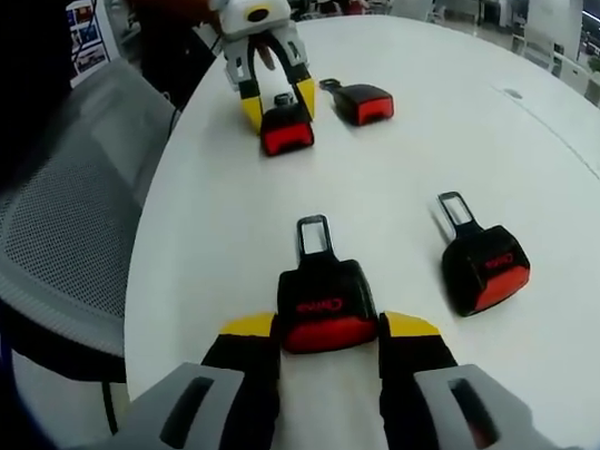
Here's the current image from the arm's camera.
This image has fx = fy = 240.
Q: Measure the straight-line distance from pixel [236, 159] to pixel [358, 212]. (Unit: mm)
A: Around 150 millimetres.
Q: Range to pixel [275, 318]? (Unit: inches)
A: Around 4 inches.
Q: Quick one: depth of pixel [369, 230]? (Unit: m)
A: Around 0.16 metres.
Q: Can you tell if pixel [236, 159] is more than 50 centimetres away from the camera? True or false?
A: False.
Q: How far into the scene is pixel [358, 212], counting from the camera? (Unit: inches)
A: Around 7 inches.
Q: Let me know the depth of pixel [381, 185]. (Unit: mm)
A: Around 185 millimetres.
